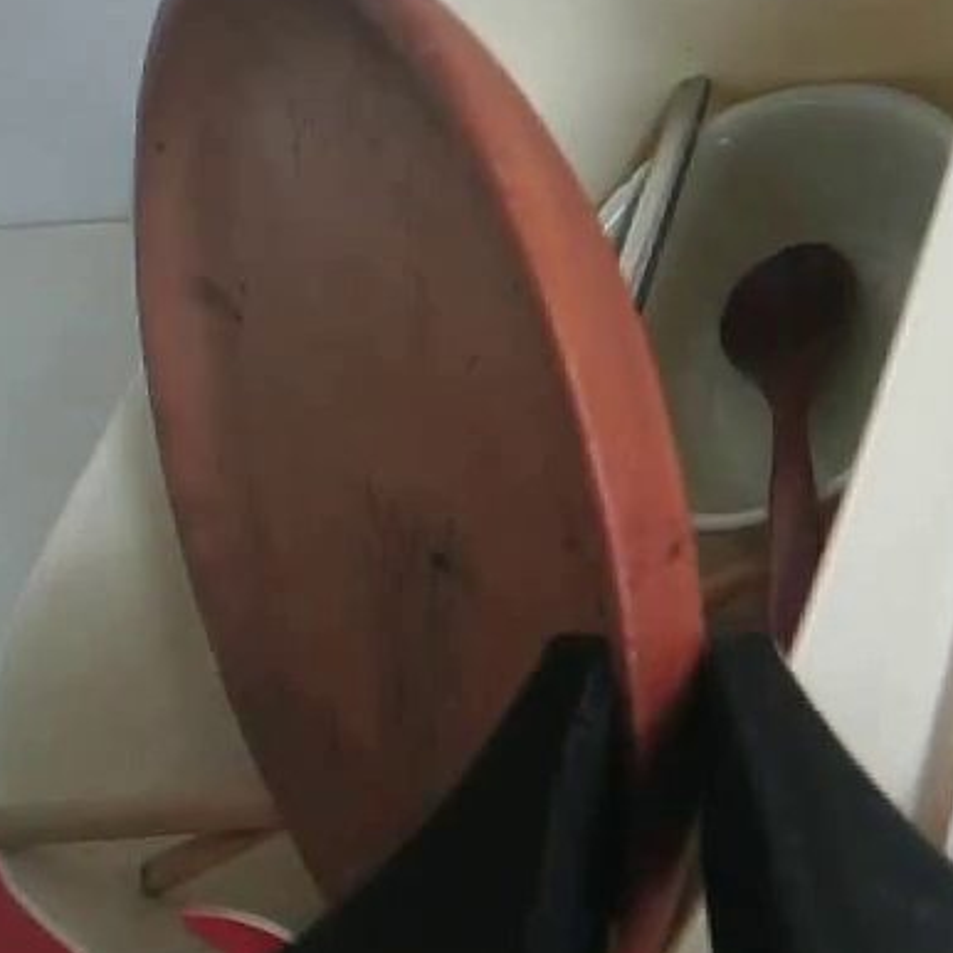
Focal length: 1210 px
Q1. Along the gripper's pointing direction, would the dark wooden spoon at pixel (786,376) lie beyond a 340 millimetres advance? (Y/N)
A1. N

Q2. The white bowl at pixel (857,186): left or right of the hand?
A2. right

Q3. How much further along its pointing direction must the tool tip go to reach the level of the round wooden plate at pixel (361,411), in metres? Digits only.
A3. 0.058

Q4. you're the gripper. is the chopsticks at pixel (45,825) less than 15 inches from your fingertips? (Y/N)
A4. Y

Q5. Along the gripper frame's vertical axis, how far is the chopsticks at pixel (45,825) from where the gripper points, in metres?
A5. 0.082 down

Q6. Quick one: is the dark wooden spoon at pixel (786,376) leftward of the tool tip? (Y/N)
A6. N

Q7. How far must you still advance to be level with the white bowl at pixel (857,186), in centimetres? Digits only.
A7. 21.6

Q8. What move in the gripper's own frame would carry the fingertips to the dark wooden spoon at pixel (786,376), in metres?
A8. 0.034 to the right, then 0.031 down, then 0.187 forward

